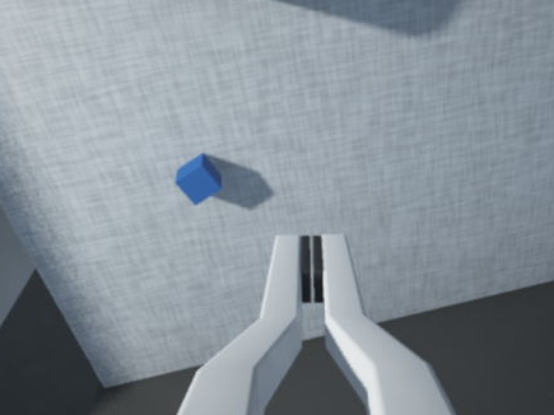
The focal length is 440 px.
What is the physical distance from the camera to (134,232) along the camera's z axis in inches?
20.56

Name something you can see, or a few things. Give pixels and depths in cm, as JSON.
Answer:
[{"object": "block", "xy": [199, 178], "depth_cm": 46.1}]

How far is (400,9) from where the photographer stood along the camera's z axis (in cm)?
42.9

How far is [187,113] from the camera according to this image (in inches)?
18.13

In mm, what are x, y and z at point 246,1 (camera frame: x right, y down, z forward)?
(-28, -193, 414)

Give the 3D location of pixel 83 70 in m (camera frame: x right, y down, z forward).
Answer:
(-0.182, -0.130, 0.431)

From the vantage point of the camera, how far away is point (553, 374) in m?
0.515

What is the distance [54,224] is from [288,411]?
0.349m

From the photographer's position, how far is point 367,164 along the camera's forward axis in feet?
1.675

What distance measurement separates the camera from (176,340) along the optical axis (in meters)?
0.610

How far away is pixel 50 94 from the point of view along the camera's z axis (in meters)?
0.439

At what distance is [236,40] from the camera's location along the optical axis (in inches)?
16.91
